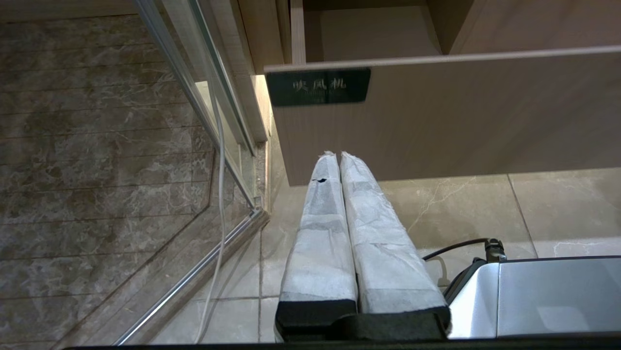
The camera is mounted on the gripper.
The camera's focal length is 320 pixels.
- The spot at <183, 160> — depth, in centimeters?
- Close to 67.0 centimeters.
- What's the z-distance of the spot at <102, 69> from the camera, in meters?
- 0.774 meters from the camera.
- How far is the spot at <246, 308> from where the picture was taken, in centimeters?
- Depth: 55.3 centimeters.
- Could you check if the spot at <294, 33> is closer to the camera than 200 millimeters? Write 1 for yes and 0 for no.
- 0
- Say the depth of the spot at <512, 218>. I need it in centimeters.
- Roughly 61.3 centimeters.
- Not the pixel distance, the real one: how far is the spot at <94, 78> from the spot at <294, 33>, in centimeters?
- Just about 62.8 centimeters.
